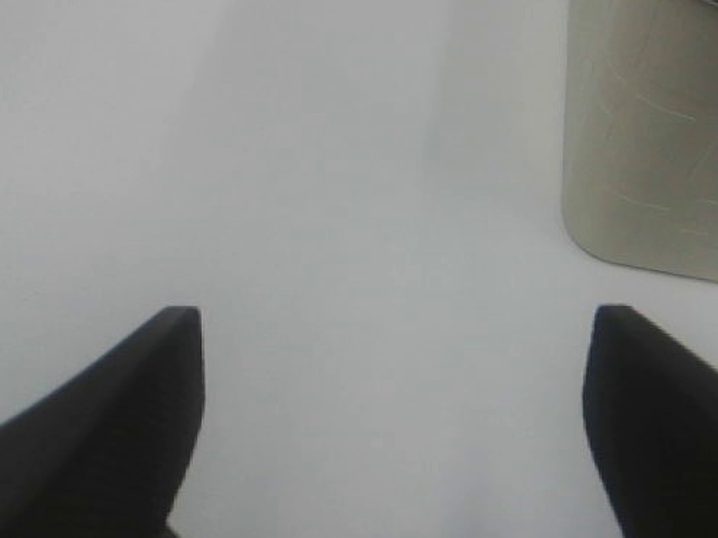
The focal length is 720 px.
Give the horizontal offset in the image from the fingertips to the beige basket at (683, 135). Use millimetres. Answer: About 135 mm to the right.
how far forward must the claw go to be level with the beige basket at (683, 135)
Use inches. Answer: 8 in in the pointing direction.
